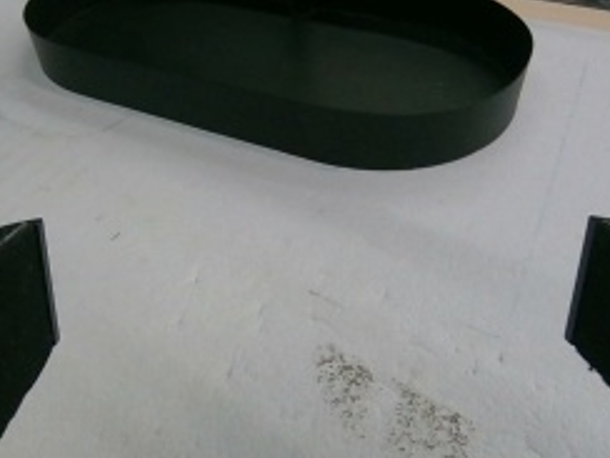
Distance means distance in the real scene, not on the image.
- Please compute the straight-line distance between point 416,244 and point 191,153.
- 11.4 cm
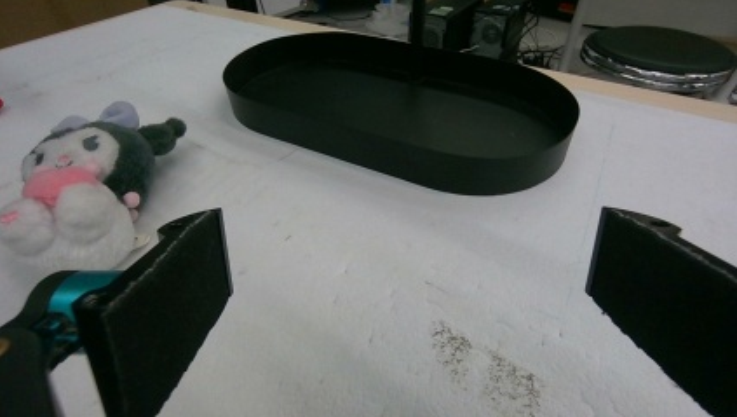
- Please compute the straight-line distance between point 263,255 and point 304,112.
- 16.2 cm
